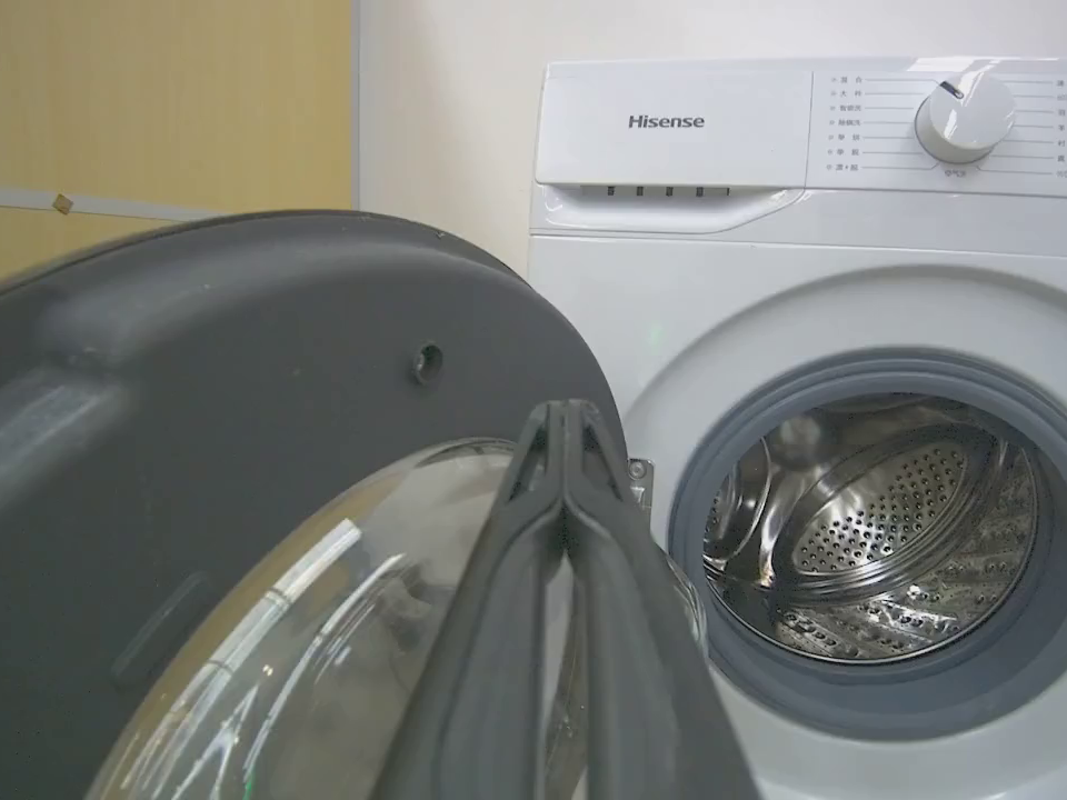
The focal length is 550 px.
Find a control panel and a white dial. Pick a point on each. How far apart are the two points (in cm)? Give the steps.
Control panel: at (869, 122), depth ~ 37.6 cm
White dial: at (963, 117), depth ~ 35.3 cm
Offset in the image plane ~ 5.3 cm
Depth offset = 37.6 - 35.3 = 2.3 cm
Total distance = sqrt(offset in the image plane**2 + depth offset**2) = sqrt(5.3**2 + 2.3**2) = 5.8 cm
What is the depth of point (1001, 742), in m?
0.43
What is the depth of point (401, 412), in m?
0.20
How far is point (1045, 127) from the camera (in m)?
0.35
